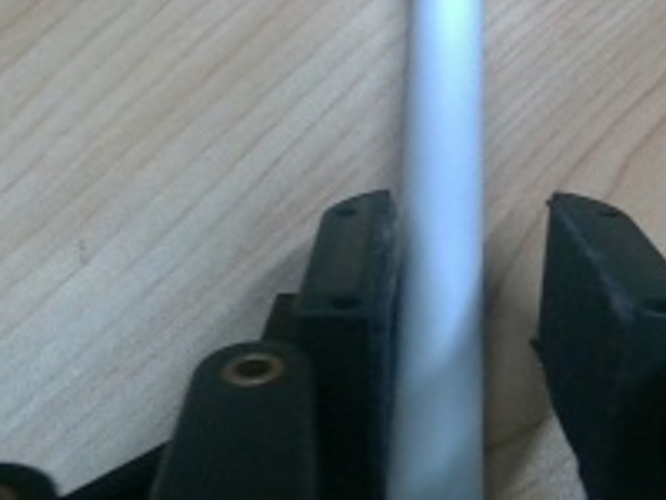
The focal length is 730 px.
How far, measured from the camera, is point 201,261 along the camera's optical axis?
0.382ft

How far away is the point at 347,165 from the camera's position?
0.121 metres

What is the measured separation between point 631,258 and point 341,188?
5.4 cm

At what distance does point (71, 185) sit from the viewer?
12.3 cm

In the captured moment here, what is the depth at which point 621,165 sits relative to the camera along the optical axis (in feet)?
0.385

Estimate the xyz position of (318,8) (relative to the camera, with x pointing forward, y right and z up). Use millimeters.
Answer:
(133, -3, 45)

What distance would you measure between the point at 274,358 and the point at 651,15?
102 millimetres

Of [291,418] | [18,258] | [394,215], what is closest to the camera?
[291,418]

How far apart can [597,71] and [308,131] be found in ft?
0.173

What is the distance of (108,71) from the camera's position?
0.131 m

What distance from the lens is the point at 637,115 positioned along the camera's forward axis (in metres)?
0.121

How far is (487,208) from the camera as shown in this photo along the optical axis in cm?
11.6

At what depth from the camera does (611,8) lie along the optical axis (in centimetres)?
12.9

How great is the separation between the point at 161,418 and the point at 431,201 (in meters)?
0.050

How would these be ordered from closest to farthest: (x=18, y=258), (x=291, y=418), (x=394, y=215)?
(x=291, y=418), (x=394, y=215), (x=18, y=258)

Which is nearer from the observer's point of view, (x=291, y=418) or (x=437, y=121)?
(x=291, y=418)

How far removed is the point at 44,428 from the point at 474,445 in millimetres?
62

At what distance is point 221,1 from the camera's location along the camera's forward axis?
0.135 metres

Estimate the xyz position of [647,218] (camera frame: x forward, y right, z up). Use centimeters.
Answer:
(11.4, 5.1, 0.5)

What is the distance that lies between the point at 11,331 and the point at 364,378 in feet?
0.220

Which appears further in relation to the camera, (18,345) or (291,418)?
(18,345)

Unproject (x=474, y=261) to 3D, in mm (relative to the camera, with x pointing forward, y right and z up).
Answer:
(94, 19, -2)
